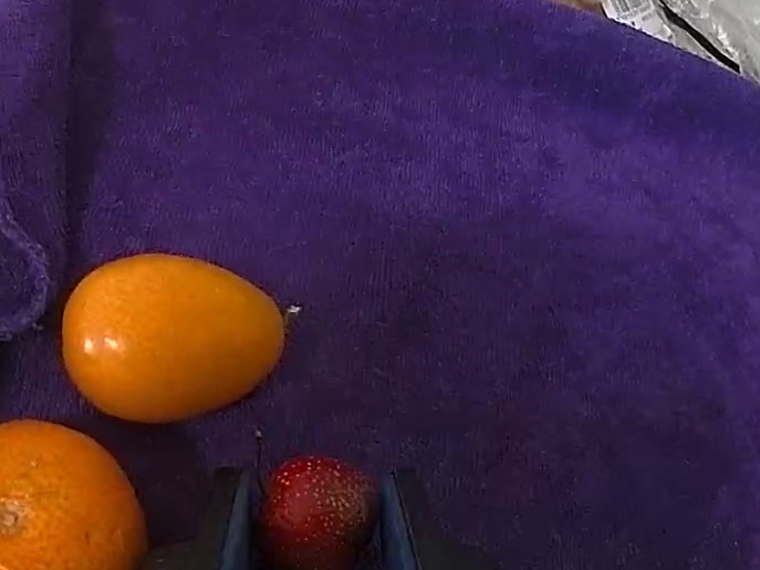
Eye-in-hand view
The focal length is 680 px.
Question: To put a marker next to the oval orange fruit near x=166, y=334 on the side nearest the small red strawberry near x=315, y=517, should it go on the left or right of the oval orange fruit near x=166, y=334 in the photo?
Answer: right

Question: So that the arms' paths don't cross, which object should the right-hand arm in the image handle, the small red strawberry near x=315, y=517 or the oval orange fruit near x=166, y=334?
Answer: the small red strawberry

